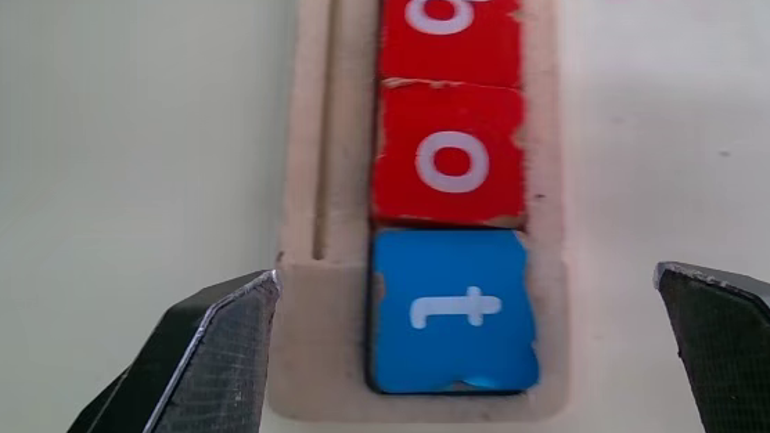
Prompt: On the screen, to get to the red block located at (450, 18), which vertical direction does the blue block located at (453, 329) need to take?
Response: up

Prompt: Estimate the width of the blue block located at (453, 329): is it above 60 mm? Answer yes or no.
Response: no

